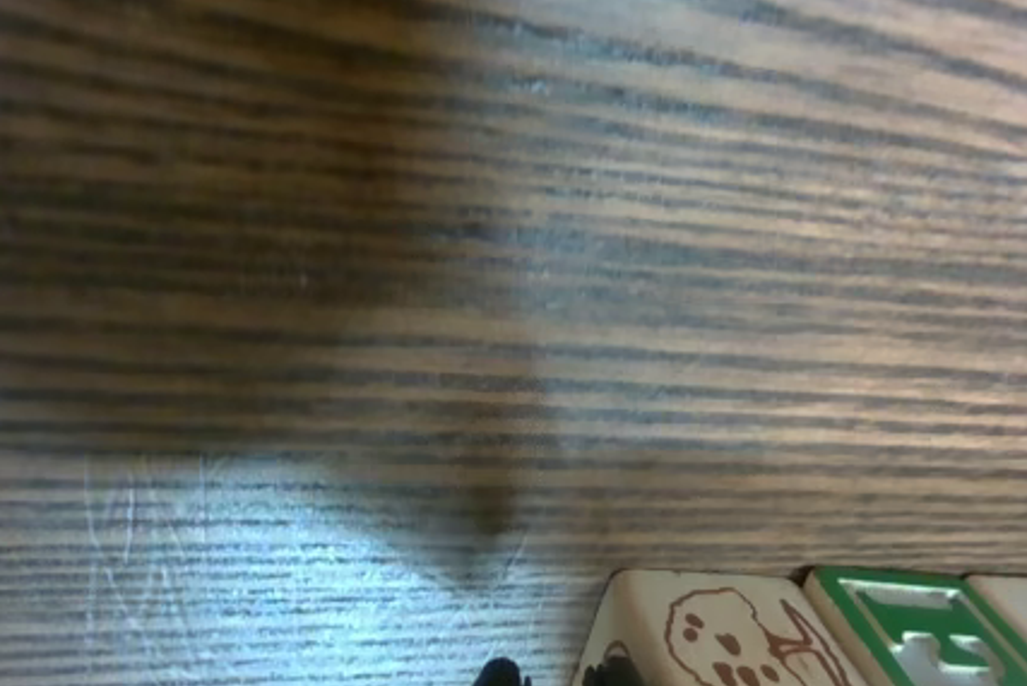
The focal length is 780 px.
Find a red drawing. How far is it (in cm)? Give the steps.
Position in the image: (734, 660)
Edges: (666, 632), (848, 678)
Size in pixels = sqrt((848 - 666)^2 + (678 - 632)^2) = 188 px
Actual size: about 2.4 cm
Distance = focal length * actual size / size in pixels = 780 * 2.4 / 188 = 10.0 cm
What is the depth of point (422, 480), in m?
0.10
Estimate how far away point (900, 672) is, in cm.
10.0
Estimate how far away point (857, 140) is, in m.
0.09
